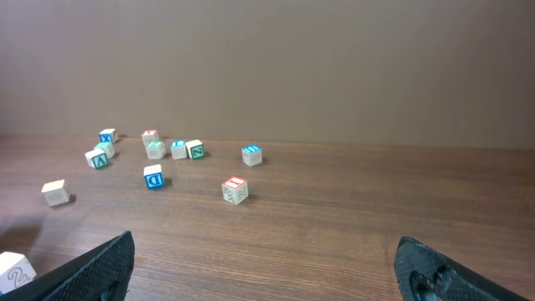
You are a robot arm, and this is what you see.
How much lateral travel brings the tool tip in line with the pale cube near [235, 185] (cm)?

left: 5 centimeters

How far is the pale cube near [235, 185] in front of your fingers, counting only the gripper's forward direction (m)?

around 0.29 meters

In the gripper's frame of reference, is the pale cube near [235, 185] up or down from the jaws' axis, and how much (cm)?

down: 15 centimeters

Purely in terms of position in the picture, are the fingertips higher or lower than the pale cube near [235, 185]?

lower

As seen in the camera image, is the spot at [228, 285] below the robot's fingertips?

yes

